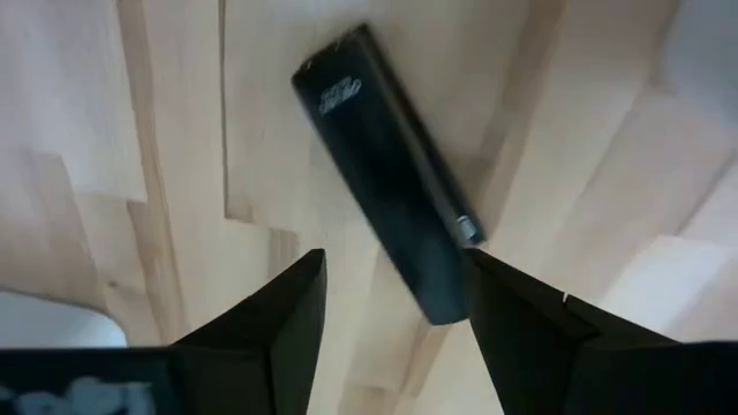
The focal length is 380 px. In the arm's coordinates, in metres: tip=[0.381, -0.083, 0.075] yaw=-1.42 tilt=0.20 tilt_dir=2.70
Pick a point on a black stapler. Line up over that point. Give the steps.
Black stapler: pixel (392, 173)
Spot straight below the gripper: (405, 207)
Error right in the image ≈ -0.006 m
Error up in the image ≈ 0.012 m
Image right, in the arm's axes = (cos(yaw), sin(yaw)) = (cos(-1.42), sin(-1.42)) = (0.150, -0.989)
Image up, in the arm's axes = (-sin(yaw), cos(yaw)) = (0.989, 0.150)
Move = error right · image right + error up · image up = -0.006 · (0.150, -0.989) + 0.012 · (0.989, 0.150) = (0.011, 0.008) m
New position = tip + move = (0.381, -0.083) + (0.011, 0.008) = (0.392, -0.075) m
Distance to move = √(0.011² + 0.008²) = 0.014 m
Lined up to begin with (within 0.02 m)? 0.014 < 0.02, so yes
